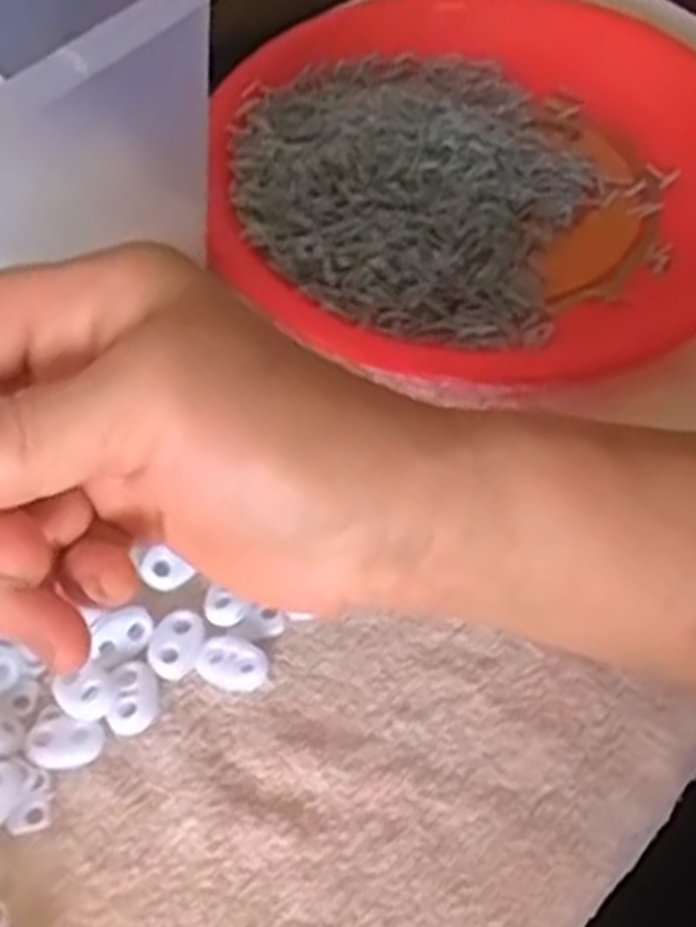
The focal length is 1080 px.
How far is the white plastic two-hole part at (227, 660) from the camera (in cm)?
32.6
